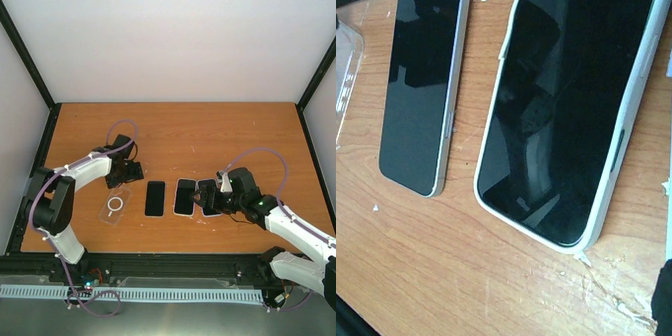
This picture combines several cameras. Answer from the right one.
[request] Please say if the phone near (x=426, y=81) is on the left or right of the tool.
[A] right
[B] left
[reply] [B]
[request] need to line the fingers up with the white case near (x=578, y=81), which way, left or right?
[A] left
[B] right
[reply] [B]
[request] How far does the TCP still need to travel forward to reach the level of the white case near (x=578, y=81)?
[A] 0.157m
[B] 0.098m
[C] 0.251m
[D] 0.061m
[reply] [B]
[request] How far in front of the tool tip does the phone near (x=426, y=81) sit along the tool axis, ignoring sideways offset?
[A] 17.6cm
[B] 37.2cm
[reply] [A]
